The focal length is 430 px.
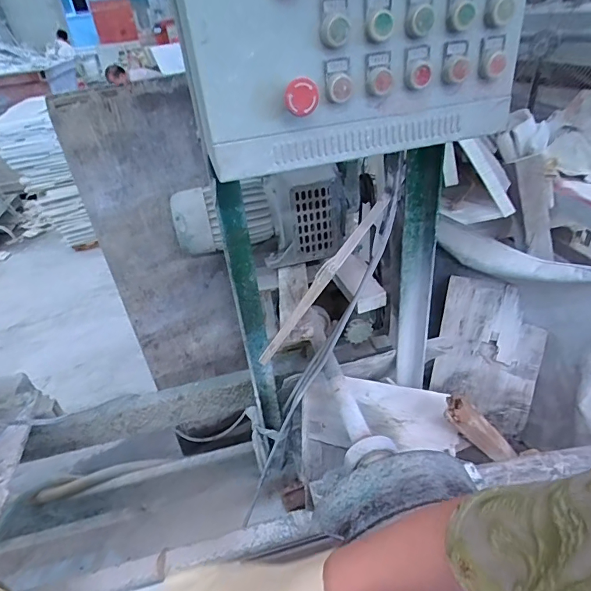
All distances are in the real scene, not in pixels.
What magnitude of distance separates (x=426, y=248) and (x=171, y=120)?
0.650 metres

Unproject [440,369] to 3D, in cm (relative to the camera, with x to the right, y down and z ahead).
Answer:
(50.4, 25.9, 148.7)

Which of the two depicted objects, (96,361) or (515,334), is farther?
(96,361)

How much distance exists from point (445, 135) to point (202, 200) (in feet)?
1.944

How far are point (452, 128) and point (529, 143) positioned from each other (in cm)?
104.3

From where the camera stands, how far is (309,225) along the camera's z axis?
3.305 ft

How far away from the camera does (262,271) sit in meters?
1.074

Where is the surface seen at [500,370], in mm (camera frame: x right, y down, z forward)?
(669, 244, 1389)

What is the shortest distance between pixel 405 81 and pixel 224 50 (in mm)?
212

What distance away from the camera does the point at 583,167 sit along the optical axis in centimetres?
144.6

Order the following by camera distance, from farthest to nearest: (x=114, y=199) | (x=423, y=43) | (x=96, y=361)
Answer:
(x=96, y=361)
(x=114, y=199)
(x=423, y=43)

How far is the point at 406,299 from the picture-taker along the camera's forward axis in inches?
37.47

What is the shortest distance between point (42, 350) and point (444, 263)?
83.45 inches

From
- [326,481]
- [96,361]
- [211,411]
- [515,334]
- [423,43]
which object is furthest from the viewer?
[96,361]

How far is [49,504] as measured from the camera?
1.264m

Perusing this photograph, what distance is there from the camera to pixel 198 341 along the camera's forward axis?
136.1 centimetres

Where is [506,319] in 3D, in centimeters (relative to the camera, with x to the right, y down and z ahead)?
(67.2, 7.7, 135.3)

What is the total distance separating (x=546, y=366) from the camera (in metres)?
1.341

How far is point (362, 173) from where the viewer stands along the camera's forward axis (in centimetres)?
104.1

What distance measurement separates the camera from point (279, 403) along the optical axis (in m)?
1.031

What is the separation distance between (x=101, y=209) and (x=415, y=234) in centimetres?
73.1

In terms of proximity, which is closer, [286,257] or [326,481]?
[326,481]
